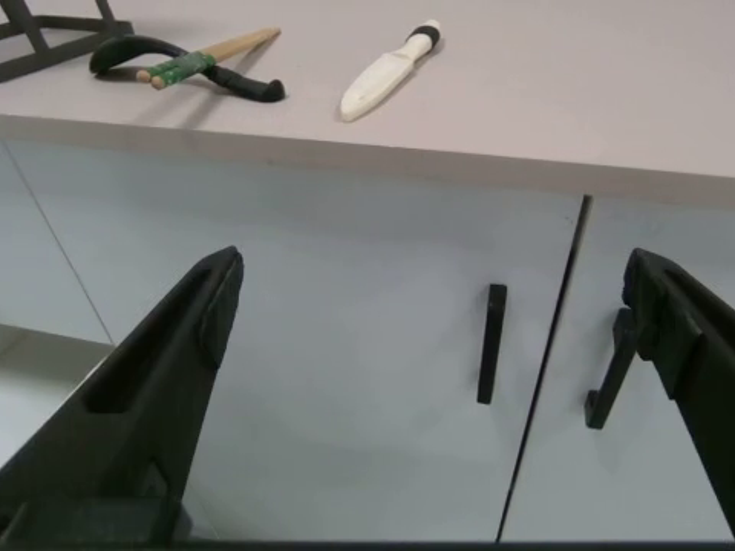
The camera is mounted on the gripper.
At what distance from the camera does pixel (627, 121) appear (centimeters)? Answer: About 28.6 cm from the camera.
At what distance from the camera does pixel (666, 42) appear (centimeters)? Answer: About 43.0 cm from the camera.
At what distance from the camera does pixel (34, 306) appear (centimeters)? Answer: About 49.6 cm from the camera.
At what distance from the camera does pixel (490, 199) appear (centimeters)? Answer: About 28.7 cm from the camera.
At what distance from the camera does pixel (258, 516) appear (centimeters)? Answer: About 68.5 cm from the camera.
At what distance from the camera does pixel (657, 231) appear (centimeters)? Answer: About 27.6 cm from the camera.
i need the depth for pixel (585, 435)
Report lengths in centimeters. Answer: It's about 40.8 cm away.
